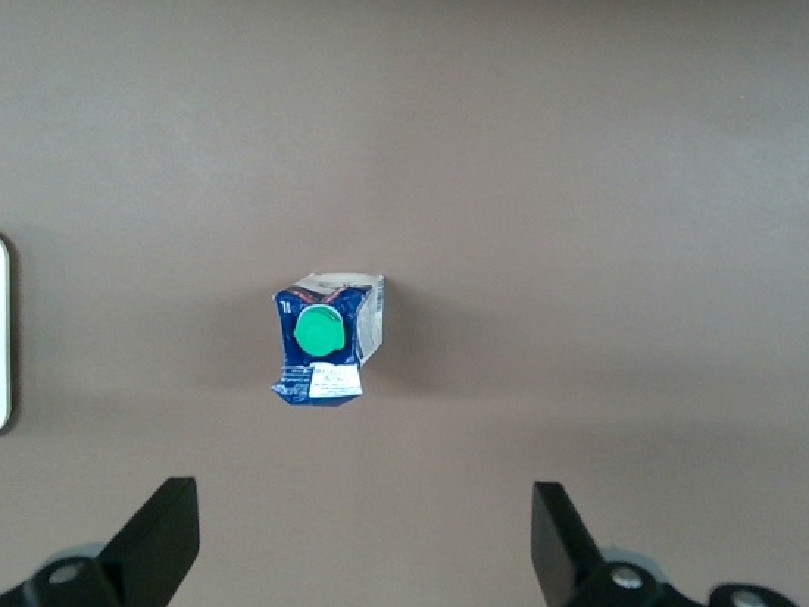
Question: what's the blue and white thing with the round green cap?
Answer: a small drink carton

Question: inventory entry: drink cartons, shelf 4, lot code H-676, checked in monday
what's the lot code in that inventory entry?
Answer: H-676

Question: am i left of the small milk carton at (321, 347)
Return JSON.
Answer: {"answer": false}

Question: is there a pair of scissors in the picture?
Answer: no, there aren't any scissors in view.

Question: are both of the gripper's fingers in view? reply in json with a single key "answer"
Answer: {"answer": "yes"}

